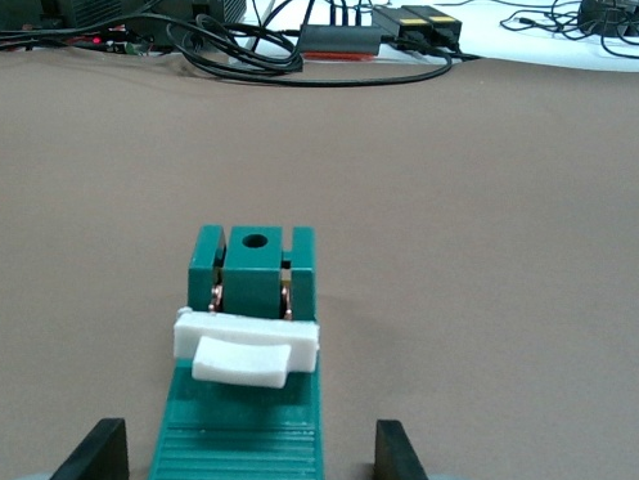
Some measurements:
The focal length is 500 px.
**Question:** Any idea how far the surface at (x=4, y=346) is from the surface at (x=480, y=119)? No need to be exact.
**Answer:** 0.38 meters

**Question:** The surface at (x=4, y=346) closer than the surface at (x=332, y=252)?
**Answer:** yes

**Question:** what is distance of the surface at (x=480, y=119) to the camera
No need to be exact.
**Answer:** 0.42 meters

